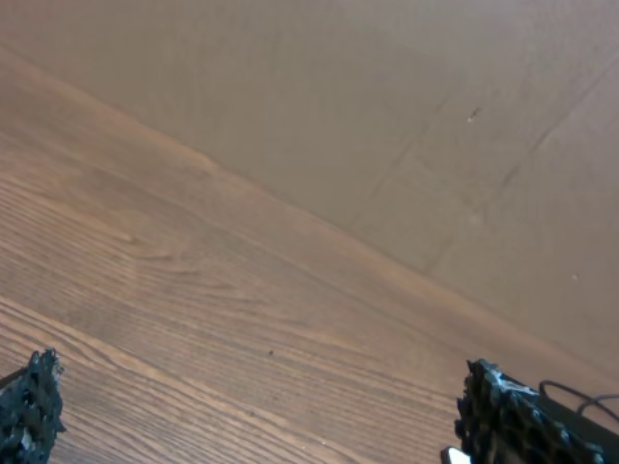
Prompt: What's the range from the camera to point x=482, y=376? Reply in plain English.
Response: Point x=482, y=376 has a depth from the camera of 95 millimetres.

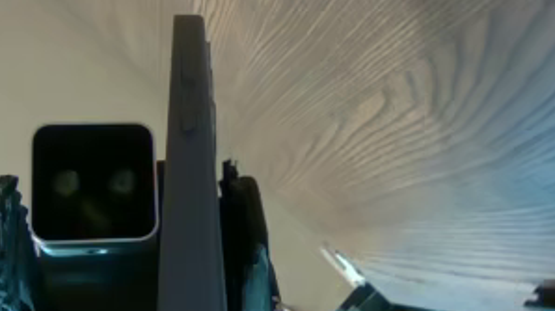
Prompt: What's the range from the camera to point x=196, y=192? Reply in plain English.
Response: Point x=196, y=192 has a depth from the camera of 98 millimetres.

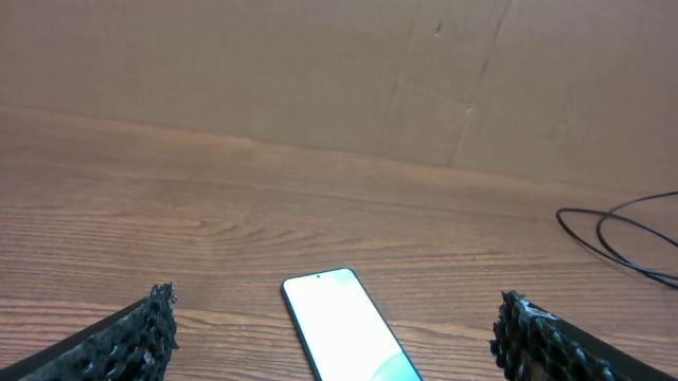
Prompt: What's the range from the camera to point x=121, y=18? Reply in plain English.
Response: Point x=121, y=18 has a depth from the camera of 505 millimetres.

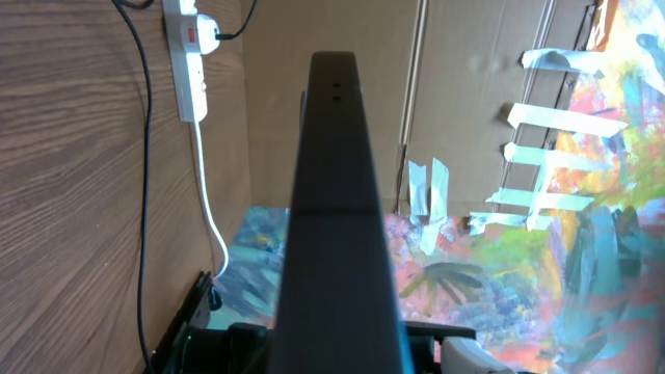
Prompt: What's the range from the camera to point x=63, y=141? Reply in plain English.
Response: Point x=63, y=141 has a depth from the camera of 291 millimetres.

